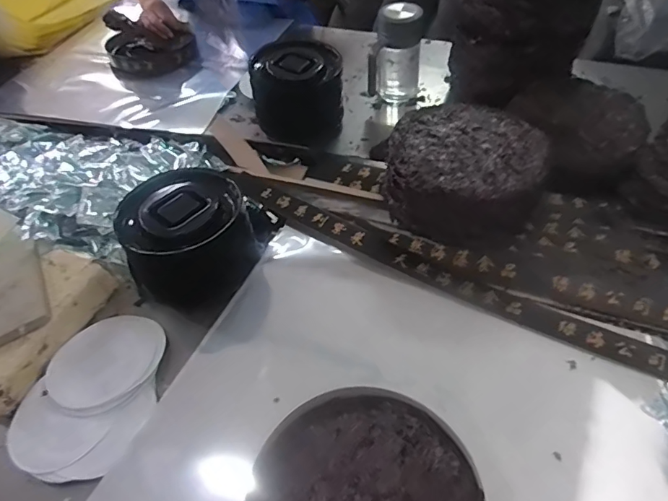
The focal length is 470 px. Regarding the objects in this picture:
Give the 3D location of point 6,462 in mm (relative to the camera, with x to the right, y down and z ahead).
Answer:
(-360, 233, 512)

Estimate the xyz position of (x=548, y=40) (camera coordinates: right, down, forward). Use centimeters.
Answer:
(36.1, -35.4, 78.7)

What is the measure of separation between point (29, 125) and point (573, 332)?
102.4cm

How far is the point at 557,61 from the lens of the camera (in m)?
0.822

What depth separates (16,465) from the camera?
0.494 metres

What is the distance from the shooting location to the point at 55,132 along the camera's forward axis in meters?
0.895

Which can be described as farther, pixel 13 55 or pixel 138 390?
pixel 13 55

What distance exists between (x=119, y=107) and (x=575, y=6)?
34.39 inches

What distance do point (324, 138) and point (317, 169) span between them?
61mm

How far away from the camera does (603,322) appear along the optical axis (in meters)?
0.563

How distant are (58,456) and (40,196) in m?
0.413

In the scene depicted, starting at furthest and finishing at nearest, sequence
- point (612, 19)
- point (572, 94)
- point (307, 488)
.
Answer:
point (612, 19), point (572, 94), point (307, 488)

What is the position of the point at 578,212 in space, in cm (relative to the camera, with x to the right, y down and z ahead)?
(34.1, -5.3, 65.4)

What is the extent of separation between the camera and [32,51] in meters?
1.226

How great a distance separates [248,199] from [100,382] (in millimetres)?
307

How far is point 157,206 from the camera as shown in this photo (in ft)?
1.933

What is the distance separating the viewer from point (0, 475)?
503 mm

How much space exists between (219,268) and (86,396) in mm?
222

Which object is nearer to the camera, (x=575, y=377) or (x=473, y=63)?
(x=575, y=377)

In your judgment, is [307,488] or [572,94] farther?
[572,94]

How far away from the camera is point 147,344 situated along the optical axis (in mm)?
578

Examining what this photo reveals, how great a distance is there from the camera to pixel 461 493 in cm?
41.7

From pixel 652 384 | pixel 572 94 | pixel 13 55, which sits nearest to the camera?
pixel 652 384
